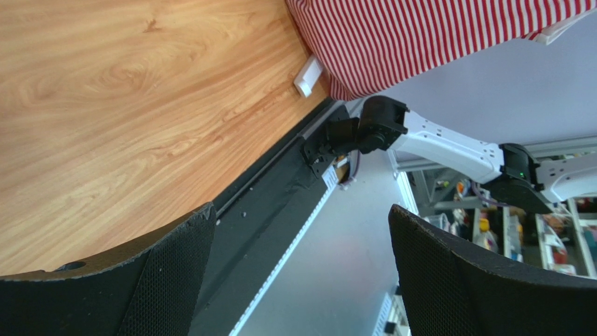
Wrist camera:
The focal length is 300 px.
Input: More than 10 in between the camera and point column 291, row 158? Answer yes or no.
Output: Yes.
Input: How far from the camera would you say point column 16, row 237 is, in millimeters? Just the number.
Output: 230
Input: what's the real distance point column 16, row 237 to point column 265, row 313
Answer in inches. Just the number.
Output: 11.6
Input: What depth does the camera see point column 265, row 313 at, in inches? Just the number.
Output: 16.6
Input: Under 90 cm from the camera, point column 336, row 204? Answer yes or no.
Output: Yes.
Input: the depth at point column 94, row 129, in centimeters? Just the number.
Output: 27.9
